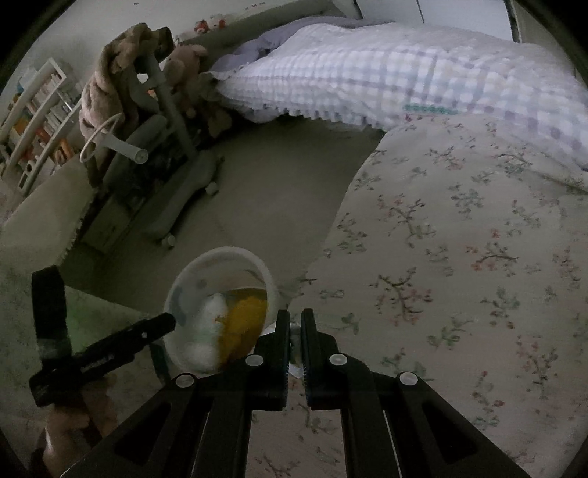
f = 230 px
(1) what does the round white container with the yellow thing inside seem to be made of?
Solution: it looks like it's made of plastic.
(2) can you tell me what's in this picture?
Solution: a black gripper is in a bedroom-like space with a floral-patterned cover, a checked quilt, a round white container holding a few items, and a chair with soft toys and shelves in the background.
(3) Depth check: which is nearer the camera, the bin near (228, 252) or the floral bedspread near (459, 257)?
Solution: floral bedspread
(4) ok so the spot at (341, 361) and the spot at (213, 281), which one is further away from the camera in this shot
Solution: spot at (213, 281)
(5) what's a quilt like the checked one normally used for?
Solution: keeping warm in bed
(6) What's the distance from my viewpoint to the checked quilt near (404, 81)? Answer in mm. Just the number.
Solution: 284
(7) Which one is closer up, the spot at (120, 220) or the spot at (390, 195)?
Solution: spot at (390, 195)
